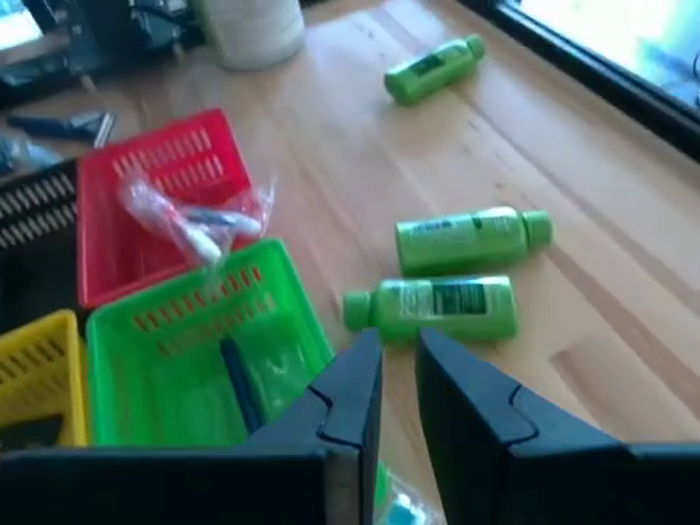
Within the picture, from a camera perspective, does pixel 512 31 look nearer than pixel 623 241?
No

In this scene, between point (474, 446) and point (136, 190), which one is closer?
point (474, 446)

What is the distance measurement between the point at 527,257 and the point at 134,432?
0.251m

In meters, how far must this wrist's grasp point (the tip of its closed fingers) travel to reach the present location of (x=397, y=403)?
0.163

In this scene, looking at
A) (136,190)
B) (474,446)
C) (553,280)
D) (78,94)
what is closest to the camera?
(474,446)

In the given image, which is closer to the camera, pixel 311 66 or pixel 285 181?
pixel 285 181

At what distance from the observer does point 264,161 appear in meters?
0.410

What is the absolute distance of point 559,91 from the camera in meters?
0.405

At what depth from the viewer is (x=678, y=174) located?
0.326 m

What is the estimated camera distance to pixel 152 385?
278mm

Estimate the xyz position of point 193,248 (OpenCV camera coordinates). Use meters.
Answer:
(-0.087, -0.008, 0.264)

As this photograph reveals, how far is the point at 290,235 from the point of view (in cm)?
35.1

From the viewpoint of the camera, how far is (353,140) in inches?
16.07

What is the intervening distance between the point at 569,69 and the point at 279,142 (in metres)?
0.267

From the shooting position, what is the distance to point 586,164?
1.139ft

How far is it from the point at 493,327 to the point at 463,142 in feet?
0.607

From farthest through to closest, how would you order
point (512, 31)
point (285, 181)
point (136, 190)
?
point (512, 31)
point (285, 181)
point (136, 190)

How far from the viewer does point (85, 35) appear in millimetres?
567

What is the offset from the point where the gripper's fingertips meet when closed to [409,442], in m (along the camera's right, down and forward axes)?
(0.018, 0.076, 0.138)

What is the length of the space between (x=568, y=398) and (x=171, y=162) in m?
0.326

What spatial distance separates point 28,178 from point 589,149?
0.425 metres

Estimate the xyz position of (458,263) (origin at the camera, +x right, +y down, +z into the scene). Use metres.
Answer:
(0.068, 0.000, 0.293)

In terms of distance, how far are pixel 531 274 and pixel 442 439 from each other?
0.237 m

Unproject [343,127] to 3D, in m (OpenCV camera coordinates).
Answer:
(-0.005, -0.121, 0.422)

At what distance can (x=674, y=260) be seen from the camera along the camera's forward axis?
286 mm

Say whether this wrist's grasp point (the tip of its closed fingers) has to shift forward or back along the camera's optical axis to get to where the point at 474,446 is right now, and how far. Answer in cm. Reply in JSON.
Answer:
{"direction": "back", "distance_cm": 4.1}

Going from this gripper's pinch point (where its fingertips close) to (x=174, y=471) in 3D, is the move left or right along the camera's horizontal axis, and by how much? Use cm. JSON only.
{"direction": "left", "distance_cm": 2.6}
